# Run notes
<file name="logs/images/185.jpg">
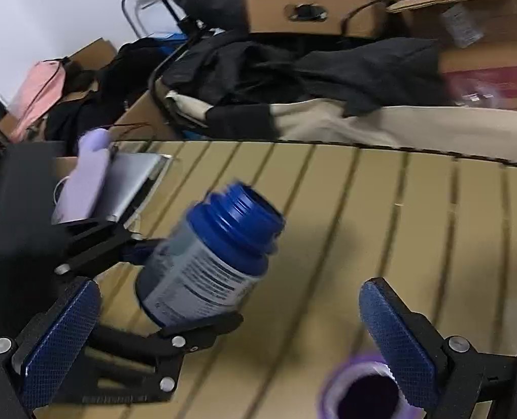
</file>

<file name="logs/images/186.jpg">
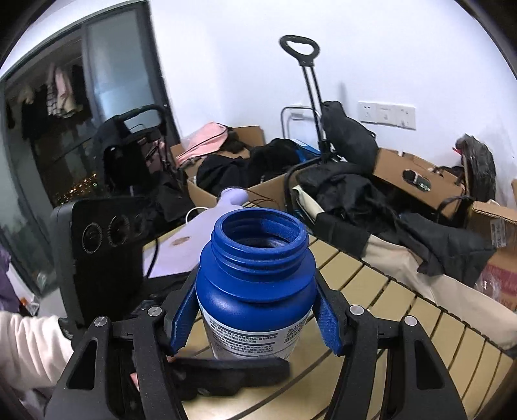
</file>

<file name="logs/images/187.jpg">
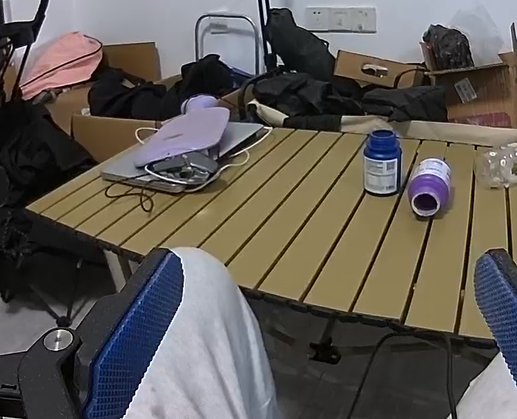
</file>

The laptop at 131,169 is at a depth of 31.4 inches.
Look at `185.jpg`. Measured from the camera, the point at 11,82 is 45.4 inches away.
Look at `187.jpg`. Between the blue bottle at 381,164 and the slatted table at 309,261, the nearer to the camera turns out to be the slatted table.
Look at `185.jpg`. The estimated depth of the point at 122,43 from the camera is 41.9 inches.
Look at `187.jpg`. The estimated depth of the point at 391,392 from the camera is 34.1 inches.
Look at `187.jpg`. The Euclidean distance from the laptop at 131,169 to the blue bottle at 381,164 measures 18.3 inches.
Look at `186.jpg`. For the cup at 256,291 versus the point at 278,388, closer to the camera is the cup at 256,291.
